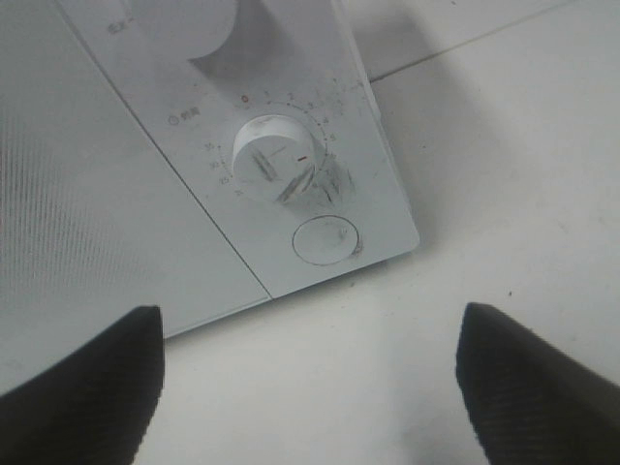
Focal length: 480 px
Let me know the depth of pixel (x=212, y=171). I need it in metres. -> 0.226 metres.
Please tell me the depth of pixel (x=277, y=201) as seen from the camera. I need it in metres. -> 0.219 metres.
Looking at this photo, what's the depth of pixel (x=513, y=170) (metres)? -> 0.307 metres.
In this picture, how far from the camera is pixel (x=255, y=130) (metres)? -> 0.203 metres.
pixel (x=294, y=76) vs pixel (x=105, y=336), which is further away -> Pixel (x=294, y=76).
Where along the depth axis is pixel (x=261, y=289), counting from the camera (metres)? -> 0.279 metres.
